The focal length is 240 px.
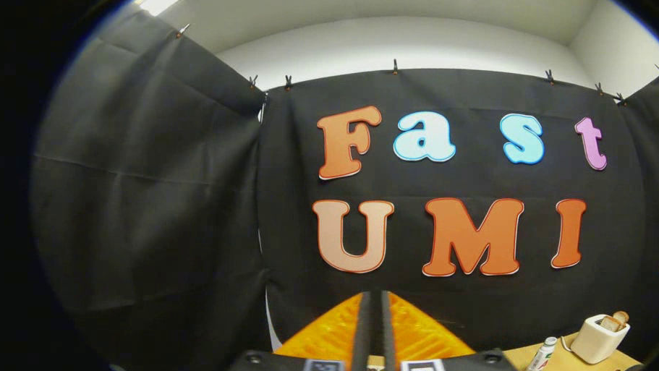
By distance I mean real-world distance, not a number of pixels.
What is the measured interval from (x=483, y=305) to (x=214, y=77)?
1515mm

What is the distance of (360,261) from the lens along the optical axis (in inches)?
32.74

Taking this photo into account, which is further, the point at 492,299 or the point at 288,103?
the point at 288,103

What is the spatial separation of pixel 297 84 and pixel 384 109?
1.898 ft

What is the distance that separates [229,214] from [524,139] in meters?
1.24

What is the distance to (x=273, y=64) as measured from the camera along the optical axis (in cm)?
134.5

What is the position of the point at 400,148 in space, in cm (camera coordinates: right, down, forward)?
(26.9, -16.6, 85.5)

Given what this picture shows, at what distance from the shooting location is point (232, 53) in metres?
1.50

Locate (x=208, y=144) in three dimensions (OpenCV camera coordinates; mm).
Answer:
(-496, -192, 837)

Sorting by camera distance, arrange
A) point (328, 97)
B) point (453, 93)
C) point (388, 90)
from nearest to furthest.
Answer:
point (453, 93)
point (388, 90)
point (328, 97)

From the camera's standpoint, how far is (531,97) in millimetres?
656

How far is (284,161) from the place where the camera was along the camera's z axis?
109.9cm

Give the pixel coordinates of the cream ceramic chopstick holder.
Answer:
[599,338]

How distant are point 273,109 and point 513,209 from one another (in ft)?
4.11

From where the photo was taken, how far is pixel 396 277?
75.7cm

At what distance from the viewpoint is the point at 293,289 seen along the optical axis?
0.97 m

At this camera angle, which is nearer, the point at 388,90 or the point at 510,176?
the point at 510,176

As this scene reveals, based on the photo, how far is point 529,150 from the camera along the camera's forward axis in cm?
63.0
